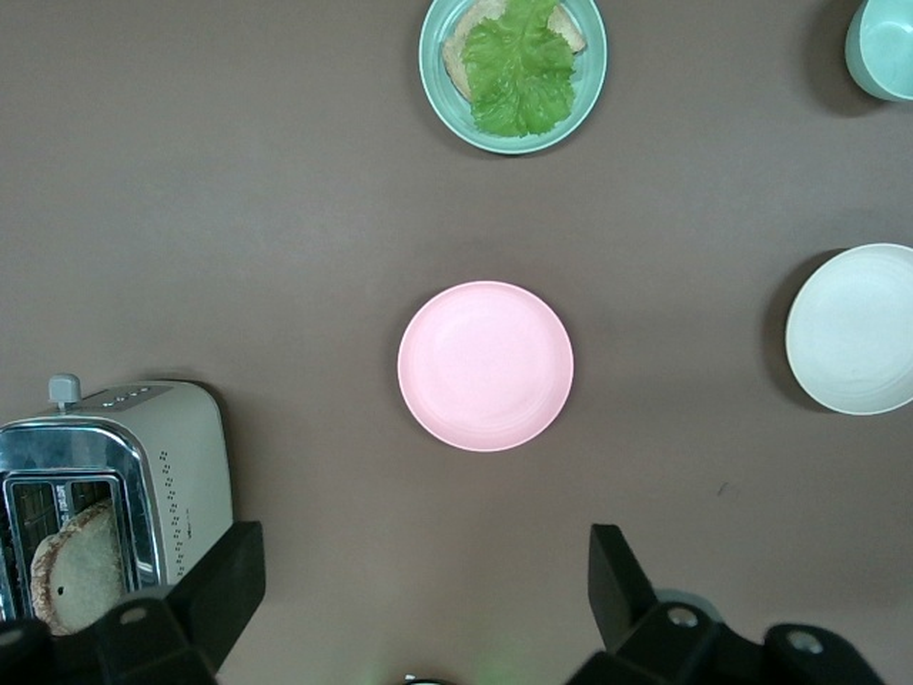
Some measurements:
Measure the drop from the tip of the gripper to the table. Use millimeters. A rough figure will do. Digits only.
487
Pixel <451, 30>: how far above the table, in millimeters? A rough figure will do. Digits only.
16
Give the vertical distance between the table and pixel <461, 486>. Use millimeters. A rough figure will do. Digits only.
0
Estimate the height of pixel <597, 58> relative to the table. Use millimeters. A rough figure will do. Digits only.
19
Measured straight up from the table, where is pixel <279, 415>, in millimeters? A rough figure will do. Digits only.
0
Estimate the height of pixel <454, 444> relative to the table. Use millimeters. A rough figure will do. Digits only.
18
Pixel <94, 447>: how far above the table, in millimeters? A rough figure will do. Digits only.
173
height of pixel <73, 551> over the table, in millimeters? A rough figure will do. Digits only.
198
